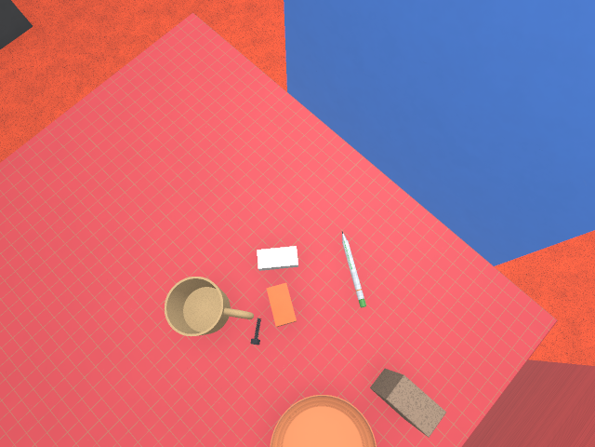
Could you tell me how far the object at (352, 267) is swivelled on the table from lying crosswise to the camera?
76 deg

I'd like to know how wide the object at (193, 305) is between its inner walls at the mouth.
7.7 cm

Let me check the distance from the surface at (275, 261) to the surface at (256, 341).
12.8 cm

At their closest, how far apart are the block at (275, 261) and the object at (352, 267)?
7.7 cm

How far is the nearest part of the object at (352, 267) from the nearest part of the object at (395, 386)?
9.7 cm

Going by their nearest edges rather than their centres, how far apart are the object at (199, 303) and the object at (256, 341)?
1.8 cm

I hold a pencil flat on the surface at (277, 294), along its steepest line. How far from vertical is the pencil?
90 deg

